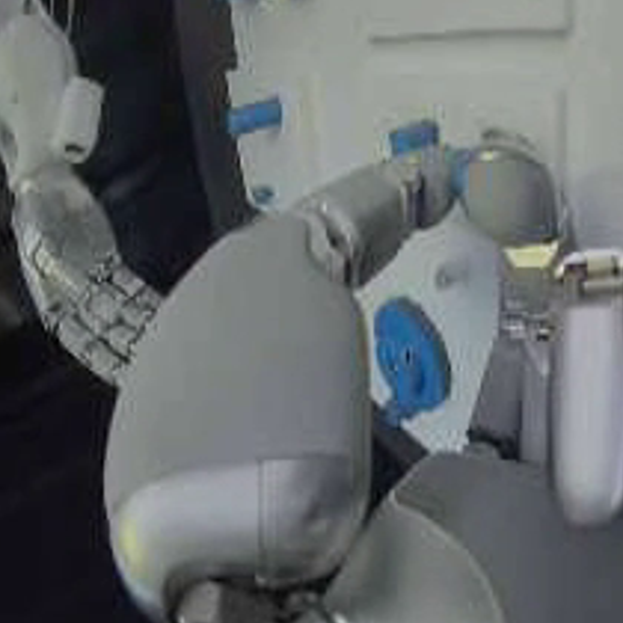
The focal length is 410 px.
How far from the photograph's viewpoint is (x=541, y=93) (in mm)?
110

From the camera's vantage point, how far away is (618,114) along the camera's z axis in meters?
0.09

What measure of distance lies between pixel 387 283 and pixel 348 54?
0.353 feet

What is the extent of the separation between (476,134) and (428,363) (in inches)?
4.23

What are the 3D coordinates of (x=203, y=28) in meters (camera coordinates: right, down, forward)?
(-0.143, -0.252, 0.426)

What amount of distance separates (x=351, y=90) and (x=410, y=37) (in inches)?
2.14

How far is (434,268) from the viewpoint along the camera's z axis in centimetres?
19.3

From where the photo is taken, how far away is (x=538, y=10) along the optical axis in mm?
96

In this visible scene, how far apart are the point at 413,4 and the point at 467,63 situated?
3.2 centimetres

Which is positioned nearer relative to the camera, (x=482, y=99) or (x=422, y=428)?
(x=482, y=99)

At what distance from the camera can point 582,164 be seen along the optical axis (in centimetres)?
10.7

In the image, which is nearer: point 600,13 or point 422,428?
point 600,13

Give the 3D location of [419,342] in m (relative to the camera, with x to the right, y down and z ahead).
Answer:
(0.057, 0.014, 0.213)

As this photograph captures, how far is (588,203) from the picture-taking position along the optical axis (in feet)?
0.36

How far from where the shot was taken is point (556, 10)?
0.299ft

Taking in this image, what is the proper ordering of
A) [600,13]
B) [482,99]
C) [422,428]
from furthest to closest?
[422,428], [482,99], [600,13]

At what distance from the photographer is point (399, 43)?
16.0 cm

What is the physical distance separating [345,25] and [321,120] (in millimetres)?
55

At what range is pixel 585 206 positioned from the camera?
11.1 centimetres

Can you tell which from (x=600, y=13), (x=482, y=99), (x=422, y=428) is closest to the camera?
(x=600, y=13)

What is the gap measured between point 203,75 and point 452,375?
426mm

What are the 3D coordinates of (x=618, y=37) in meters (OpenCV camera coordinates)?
(0.086, -0.064, 0.080)

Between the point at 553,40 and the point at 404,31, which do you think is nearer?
the point at 553,40
